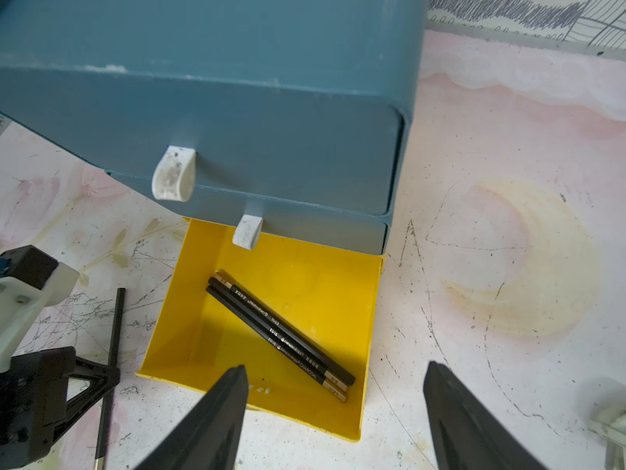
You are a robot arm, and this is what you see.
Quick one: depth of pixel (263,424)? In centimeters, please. Somewhere near 25.5 cm.
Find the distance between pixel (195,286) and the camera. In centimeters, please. About 28.0 cm.
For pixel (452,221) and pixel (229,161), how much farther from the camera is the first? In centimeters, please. Pixel (452,221) sits 15.3 cm further back.
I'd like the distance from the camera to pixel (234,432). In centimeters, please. It's 8.8 cm away.
